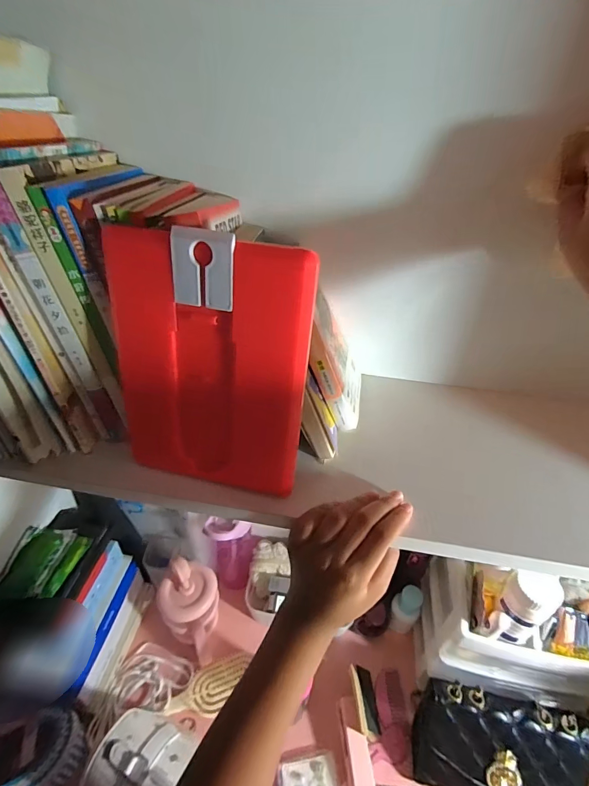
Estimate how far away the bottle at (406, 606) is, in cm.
65.1
